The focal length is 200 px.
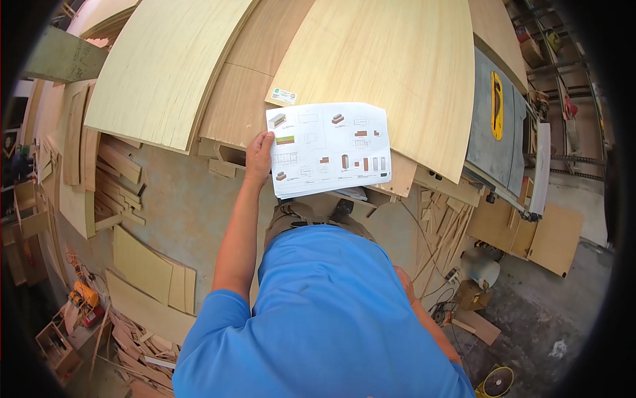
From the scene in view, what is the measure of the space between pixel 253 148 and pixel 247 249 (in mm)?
224

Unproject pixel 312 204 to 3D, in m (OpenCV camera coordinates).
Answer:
(0.024, 0.058, 1.461)

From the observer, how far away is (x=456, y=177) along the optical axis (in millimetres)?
513

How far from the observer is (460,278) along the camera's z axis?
5.175 ft

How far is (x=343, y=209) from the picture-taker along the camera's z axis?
134.4cm

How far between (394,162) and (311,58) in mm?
358

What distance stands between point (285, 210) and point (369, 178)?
27.2 centimetres

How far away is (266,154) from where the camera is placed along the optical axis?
443 mm

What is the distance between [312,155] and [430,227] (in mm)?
1469

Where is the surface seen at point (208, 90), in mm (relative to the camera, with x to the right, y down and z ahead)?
(-258, -271, 424)

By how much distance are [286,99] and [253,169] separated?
192 millimetres

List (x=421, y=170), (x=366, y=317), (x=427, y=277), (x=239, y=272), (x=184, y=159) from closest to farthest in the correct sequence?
(x=366, y=317) < (x=239, y=272) < (x=421, y=170) < (x=184, y=159) < (x=427, y=277)

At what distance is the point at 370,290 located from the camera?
28.1cm

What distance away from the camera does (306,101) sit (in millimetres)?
463

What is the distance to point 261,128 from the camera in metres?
0.484

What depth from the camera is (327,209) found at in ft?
4.568

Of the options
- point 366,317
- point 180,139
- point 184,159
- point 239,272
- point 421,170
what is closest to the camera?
point 366,317

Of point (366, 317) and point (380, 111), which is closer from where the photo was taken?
point (366, 317)

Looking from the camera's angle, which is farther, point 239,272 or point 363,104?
point 363,104

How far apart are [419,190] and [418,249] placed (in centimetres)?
51.0

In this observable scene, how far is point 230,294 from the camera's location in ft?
0.997

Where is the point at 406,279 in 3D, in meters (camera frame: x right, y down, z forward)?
(0.248, 0.210, 0.447)

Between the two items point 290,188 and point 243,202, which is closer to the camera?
point 243,202
